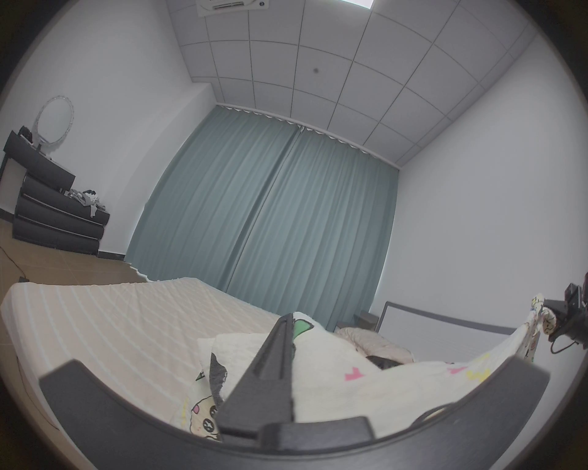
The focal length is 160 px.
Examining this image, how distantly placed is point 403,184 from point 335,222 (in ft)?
4.238

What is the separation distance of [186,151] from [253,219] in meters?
1.569

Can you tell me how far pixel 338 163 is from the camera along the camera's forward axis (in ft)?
6.989

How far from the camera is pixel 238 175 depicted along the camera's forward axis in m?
1.915

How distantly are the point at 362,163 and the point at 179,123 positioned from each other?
110.05 inches

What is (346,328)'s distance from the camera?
4.638 feet

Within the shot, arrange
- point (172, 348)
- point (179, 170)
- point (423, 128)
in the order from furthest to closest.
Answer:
point (179, 170) > point (423, 128) > point (172, 348)

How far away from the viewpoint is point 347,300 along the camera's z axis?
1.767 m

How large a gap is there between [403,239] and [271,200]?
168.6 centimetres

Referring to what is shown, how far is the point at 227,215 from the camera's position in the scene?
1792mm

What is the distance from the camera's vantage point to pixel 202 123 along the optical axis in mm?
2064

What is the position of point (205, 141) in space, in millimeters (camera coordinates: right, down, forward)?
(-1321, -1416, 1989)

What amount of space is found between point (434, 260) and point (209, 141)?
3.121 meters

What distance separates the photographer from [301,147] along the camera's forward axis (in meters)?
2.116

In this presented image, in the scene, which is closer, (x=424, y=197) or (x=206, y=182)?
(x=424, y=197)

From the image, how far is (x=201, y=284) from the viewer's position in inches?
49.95

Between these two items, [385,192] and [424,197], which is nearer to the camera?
[424,197]

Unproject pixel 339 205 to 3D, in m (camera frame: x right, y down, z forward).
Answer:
(0.589, -0.388, 1.988)

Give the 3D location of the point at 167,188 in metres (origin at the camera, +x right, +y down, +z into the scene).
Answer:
(-1.729, -0.649, 1.784)

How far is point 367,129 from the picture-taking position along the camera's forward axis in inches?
73.64

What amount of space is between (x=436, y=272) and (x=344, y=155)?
76.44 inches

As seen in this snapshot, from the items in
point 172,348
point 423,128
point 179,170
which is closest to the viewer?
point 172,348

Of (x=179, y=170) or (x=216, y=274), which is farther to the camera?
(x=179, y=170)
